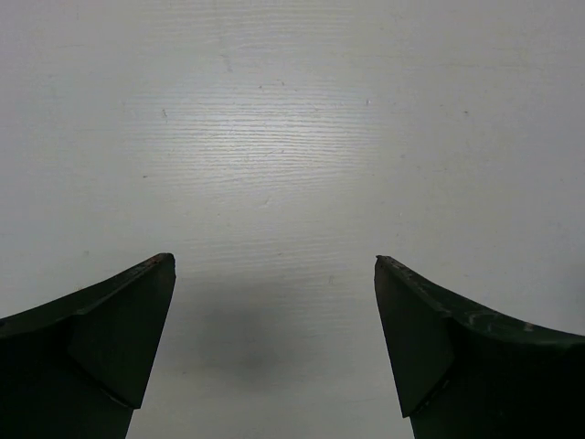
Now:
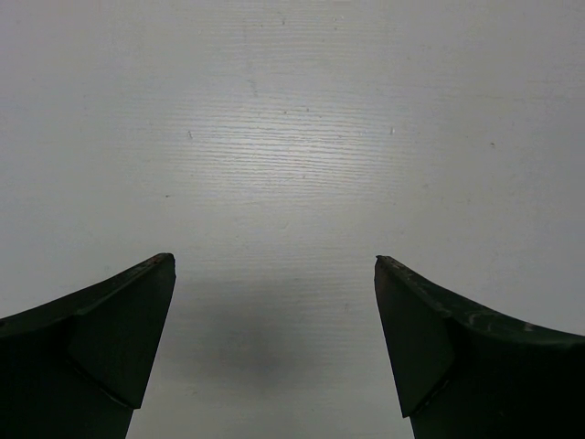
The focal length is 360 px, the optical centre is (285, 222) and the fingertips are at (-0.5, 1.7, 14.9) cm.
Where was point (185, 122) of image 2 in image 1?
[158, 100]
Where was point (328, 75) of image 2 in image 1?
[301, 47]
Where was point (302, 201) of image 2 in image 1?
[281, 176]
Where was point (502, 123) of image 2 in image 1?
[474, 91]
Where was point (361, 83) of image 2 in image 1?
[335, 55]
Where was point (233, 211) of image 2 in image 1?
[212, 189]
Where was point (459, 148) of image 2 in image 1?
[434, 117]
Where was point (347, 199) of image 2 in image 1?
[327, 172]
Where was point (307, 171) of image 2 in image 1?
[285, 145]
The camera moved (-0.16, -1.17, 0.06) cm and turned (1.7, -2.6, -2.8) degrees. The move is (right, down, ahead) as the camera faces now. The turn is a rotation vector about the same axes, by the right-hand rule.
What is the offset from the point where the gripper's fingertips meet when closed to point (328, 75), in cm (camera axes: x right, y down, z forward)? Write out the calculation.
Match in image 1: (301, 47)
Lens distortion: small
With the camera's turn undone = (301, 47) rotated by (-1.7, 2.6, 2.8) degrees = (325, 61)
Parallax in y = 61 - 75 = -14 px
Pixels from centre = 61 - 222 = -161 px
Depth = (focal length * move down - pixels from centre * move ahead) / parallax = (360 * (-1.17) - (-161) * 0.06) / (-14) = (-421.2 - (-9.66)) / (-14) = -411.54 / (-14) = 29.4 cm
Right of the camera = (x - centre x) * depth / focal length = (328 - 285) * 29.4 / 360 = 3.5 cm
Down from the camera = (y - centre y) * depth / focal length = (75 - 222) * 29.4 / 360 = -12.0 cm
From the fingertips = (right, down, depth) - fingertips = (3.5, -12.0, 29.4) - (-0.5, 1.7, 14.9) = (4.0, -13.7, 14.5) cm
Between the fingers? no
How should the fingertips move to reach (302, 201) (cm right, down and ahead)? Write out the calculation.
Match in image 1: (281, 176)
Lens distortion: small
With the camera's turn undone = (281, 176) rotated by (-1.7, 2.6, 2.8) degrees = (299, 187)
Parallax in y = 187 - 201 = -14 px
Pixels from centre = 187 - 222 = -35 px
Depth = (focal length * move down - pixels from centre * move ahead) / parallax = (360 * (-1.17) - (-35) * 0.06) / (-14) = (-421.2 - (-2.1)) / (-14) = -419.1 / (-14) = 29.9 cm
Right of the camera = (x - centre x) * depth / focal length = (302 - 285) * 29.9 / 360 = 1.4 cm
Down from the camera = (y - centre y) * depth / focal length = (201 - 222) * 29.9 / 360 = -1.7 cm
From the fingertips = (right, down, depth) - fingertips = (1.4, -1.7, 29.9) - (-0.5, 1.7, 14.9) = (1.9, -3.4, 15.0) cm
Between the fingers? no
